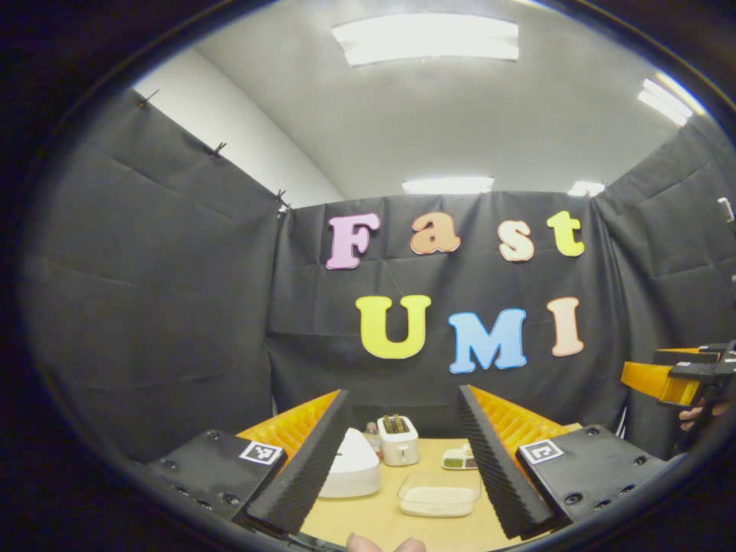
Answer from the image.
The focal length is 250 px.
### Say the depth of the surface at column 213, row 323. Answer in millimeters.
Estimated at 979 mm.

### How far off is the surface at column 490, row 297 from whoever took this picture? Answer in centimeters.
Roughly 101.6 cm.

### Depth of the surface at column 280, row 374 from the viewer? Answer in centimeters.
The surface at column 280, row 374 sits about 122.4 cm away.

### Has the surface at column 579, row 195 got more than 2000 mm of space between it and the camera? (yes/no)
No.

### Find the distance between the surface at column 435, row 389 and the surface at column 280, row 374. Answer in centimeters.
I'd say 84.1 cm.

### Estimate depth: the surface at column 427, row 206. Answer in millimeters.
1267 mm, roughly.

